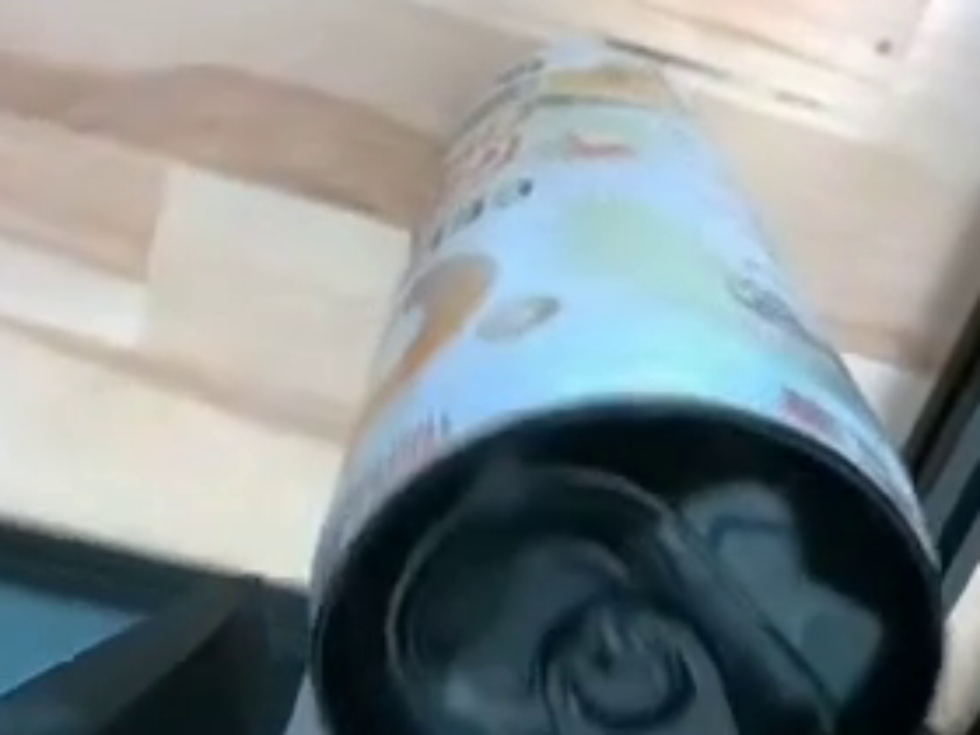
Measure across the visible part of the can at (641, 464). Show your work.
Real size ≈ 5.5 cm
Edge pixels: (313, 661), (832, 350)
Size in the image = √((832 − 313)² + (661 − 350)²) = 605 px
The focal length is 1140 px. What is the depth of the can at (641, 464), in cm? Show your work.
Depth = focal length × real size / size in the image = 1140 × 5.5 / 605 = 10.4 cm
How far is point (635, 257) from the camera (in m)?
0.110
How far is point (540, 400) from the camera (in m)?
0.091
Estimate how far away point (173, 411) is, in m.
0.261
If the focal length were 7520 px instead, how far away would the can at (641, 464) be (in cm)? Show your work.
Depth = focal length × real size / size in the image = 7520 × 5.5 / 605 = 68.4 cm
